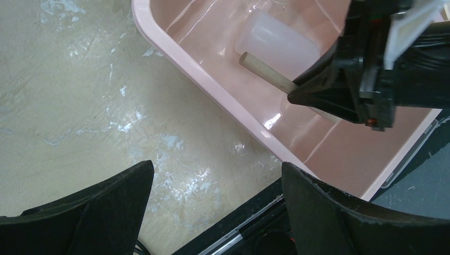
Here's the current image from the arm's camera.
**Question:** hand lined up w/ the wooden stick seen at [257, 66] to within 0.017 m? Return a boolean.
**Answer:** False

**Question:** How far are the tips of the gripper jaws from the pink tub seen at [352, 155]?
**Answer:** About 0.211 m

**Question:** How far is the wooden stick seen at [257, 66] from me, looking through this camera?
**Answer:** About 0.234 m

